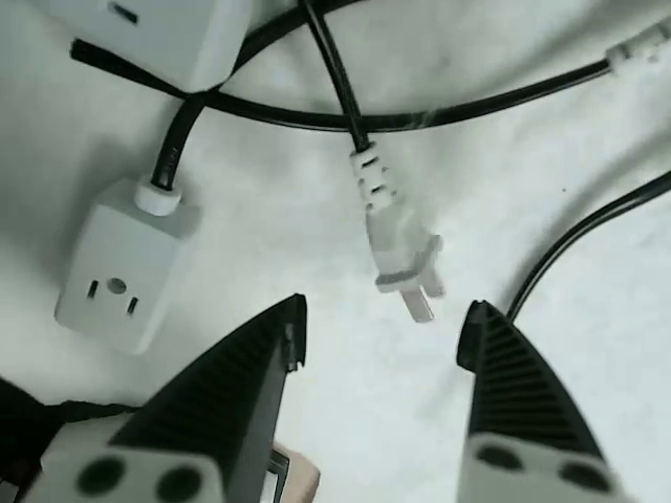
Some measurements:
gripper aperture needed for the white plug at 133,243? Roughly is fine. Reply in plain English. Somewhere near 1 inch.
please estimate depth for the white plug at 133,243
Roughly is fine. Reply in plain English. It's about 5 inches away.
